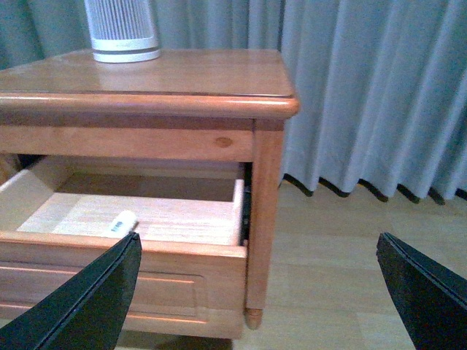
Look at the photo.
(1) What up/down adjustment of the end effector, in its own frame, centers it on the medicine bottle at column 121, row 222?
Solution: down by 209 millimeters
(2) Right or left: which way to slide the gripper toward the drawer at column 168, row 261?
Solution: left
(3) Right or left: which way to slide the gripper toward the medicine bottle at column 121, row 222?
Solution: left
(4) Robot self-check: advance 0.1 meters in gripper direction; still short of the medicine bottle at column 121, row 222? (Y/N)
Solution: Y
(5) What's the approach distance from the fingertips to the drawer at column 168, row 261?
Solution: 155 millimeters
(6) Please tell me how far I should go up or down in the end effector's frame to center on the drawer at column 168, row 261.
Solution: down by 170 millimeters
